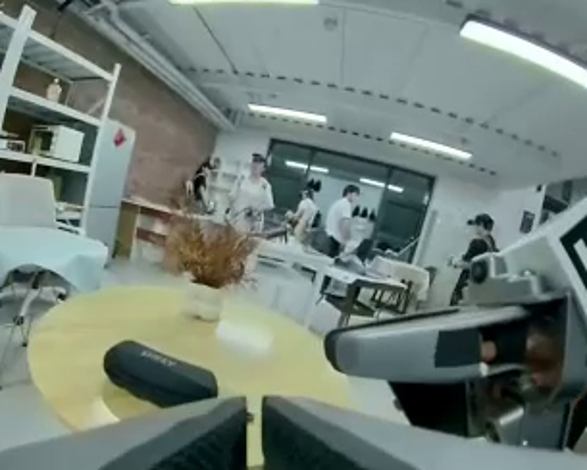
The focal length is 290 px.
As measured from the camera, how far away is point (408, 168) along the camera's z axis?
5.03 metres

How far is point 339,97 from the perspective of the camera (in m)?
3.92

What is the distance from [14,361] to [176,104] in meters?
4.24

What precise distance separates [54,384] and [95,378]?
5.6 cm

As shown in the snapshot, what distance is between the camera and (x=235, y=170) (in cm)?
528.3

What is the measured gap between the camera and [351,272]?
8.063 ft

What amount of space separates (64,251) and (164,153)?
12.429 ft

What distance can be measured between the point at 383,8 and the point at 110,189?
282.9 centimetres

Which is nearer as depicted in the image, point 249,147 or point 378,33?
point 378,33

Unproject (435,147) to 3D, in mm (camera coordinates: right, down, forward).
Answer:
(2180, -1346, 4212)

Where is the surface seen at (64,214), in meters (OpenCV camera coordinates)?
(-1.861, -0.200, 1.939)

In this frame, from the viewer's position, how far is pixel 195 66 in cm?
391.9

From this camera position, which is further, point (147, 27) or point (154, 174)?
point (154, 174)

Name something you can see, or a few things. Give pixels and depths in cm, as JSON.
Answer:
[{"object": "case", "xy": [158, 372], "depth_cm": 29.5}]

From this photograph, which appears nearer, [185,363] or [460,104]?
[185,363]

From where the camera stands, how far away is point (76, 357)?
33.3cm

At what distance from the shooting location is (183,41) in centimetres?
318.1

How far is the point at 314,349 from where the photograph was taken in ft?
2.01
